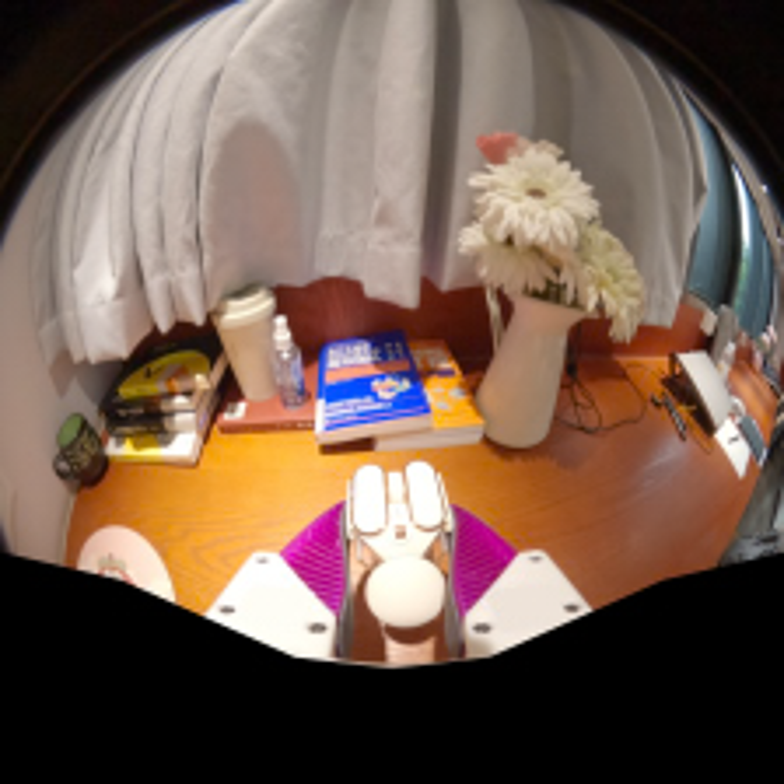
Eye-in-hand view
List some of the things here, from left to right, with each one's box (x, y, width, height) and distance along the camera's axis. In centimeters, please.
red book: [217, 360, 101, 74], 41.1 cm
clear spray bottle: [273, 315, 31, 95], 38.6 cm
blue book: [315, 329, 115, 115], 42.3 cm
orange book: [374, 340, 109, 112], 40.2 cm
white flower: [458, 224, 98, 74], 25.6 cm
white flower: [469, 144, 129, 104], 19.8 cm
white vase: [476, 298, 108, 150], 37.3 cm
black cable: [556, 368, 92, 66], 50.6 cm
white flower: [578, 224, 66, 119], 21.6 cm

